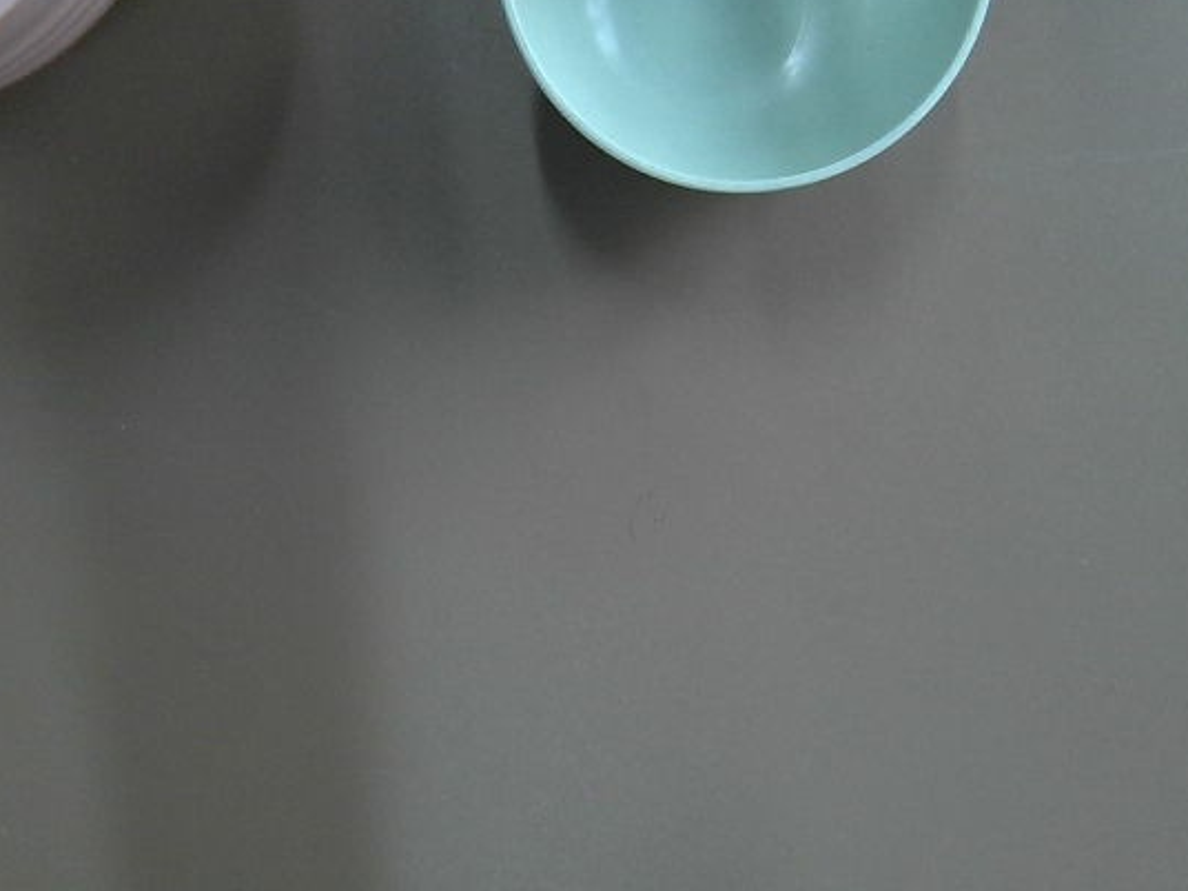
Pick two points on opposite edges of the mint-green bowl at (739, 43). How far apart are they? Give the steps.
Real size ≈ 12.3 cm
Edge pixels: (519, 44), (971, 44)
Size in the image = 971 − 519 = 452 px
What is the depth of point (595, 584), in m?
0.345
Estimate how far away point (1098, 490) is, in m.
0.346
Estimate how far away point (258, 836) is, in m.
0.348
